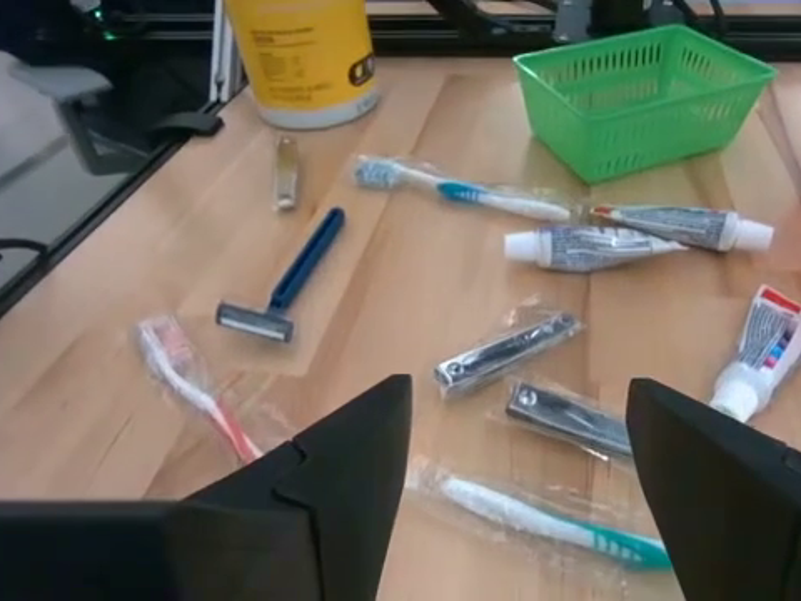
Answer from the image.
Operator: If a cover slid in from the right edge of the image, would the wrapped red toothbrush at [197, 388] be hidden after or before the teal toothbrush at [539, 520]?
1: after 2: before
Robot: 1
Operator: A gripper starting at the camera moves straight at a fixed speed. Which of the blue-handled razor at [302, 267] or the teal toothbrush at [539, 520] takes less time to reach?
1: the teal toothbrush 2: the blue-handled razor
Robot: 1
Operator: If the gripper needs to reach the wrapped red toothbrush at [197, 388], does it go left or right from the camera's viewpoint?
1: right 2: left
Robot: 2
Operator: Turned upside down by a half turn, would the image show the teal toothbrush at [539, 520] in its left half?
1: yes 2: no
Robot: 1
